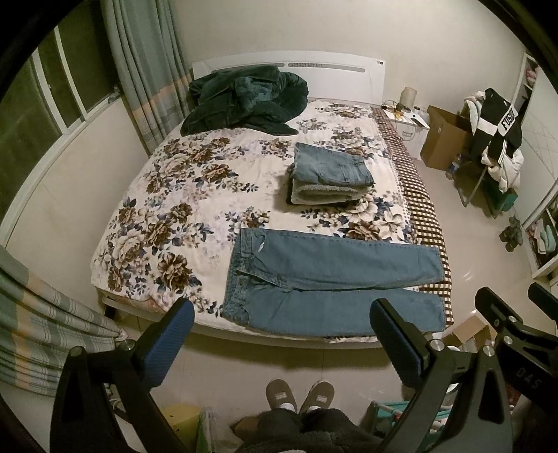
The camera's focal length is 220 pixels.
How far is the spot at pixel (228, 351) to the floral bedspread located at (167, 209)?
72.1 cm.

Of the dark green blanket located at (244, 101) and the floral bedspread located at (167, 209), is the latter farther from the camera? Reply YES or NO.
NO.

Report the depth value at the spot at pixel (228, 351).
89.6 cm.

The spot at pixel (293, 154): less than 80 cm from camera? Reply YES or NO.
NO.

